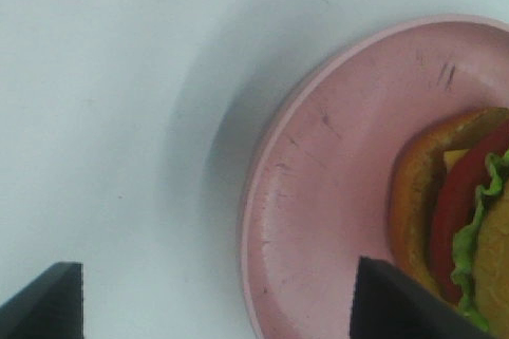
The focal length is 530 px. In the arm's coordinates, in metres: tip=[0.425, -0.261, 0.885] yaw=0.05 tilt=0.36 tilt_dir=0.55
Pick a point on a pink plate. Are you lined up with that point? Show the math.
Pink plate: at (316, 198)
Spot straight below the gripper: (122, 178)
Gap right in the picture ≈ 0.095 m
Gap up in the picture ≈ -0.015 m
Picture right, in the arm's axes = (cos(yaw), sin(yaw)) = (cos(0.05), sin(0.05)) = (0.999, 0.050)
Picture up, in the arm's axes = (-sin(yaw), cos(yaw)) = (-0.050, 0.999)
Move = gap right · picture right + gap up · picture up = 0.095 · (0.999, 0.050) + (-0.015) · (-0.050, 0.999) = (0.096, -0.010) m
New position = tip + move = (0.425, -0.261) + (0.096, -0.010) = (0.521, -0.271) m
Length of the move = √(0.096² + (-0.010)²) = 0.097 m
Lined up (within 0.02 m)? 0.097 ≥ 0.02, so no
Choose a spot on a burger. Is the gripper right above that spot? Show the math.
Burger: at (473, 214)
Spot straight below the gripper: (122, 178)
Gap right in the picture ≈ 0.137 m
Gap up in the picture ≈ -0.010 m
Picture right, in the arm's axes = (cos(yaw), sin(yaw)) = (cos(0.05), sin(0.05)) = (0.999, 0.050)
Picture up, in the arm's axes = (-sin(yaw), cos(yaw)) = (-0.050, 0.999)
Move = gap right · picture right + gap up · picture up = 0.137 · (0.999, 0.050) + (-0.010) · (-0.050, 0.999) = (0.137, -0.003) m
New position = tip + move = (0.425, -0.261) + (0.137, -0.003) = (0.562, -0.264) m
Length of the move = √(0.137² + (-0.003)²) = 0.137 m
Lined up (within 0.02 m)? 0.137 ≥ 0.02, so no
